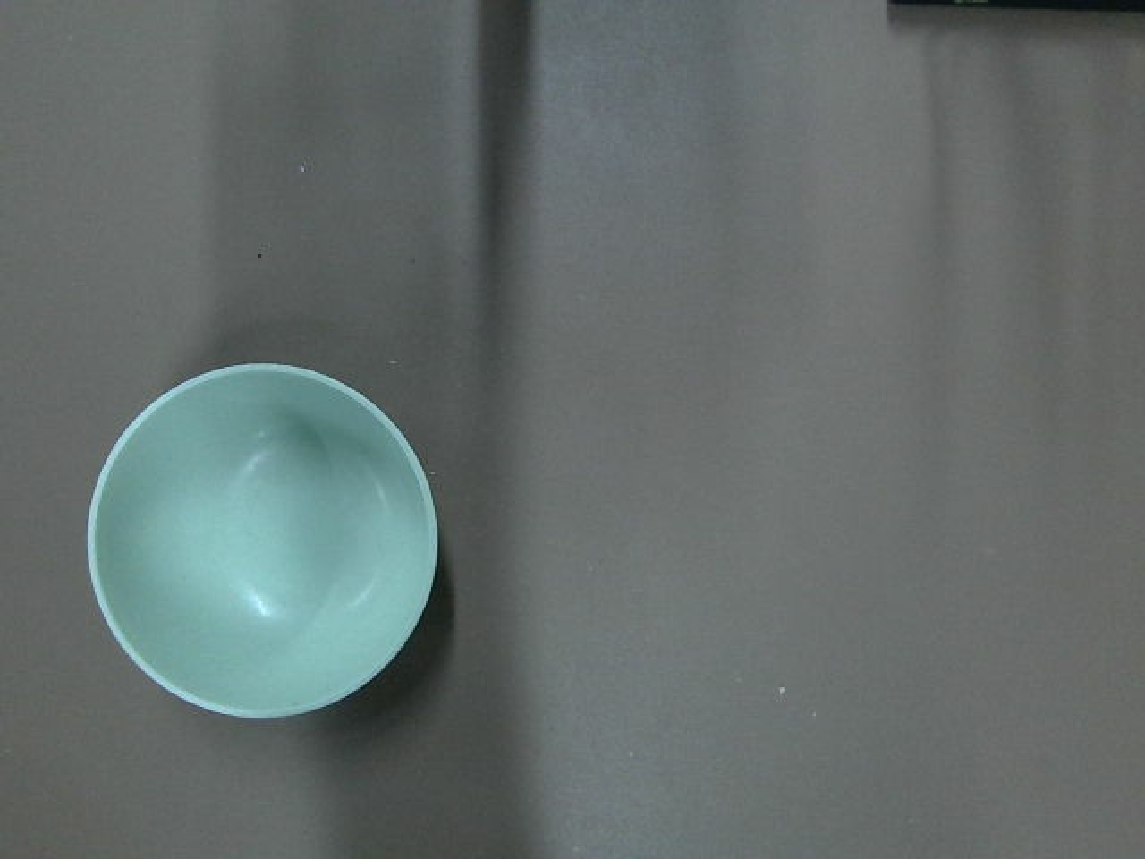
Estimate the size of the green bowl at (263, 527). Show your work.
Actual size ≈ 13.5 cm
Opposite edges: (262, 365), (262, 716)
Size in the image = 716 − 365 = 351 px
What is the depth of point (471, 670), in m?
0.371
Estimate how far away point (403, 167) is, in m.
0.373
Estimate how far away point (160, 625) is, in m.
0.334
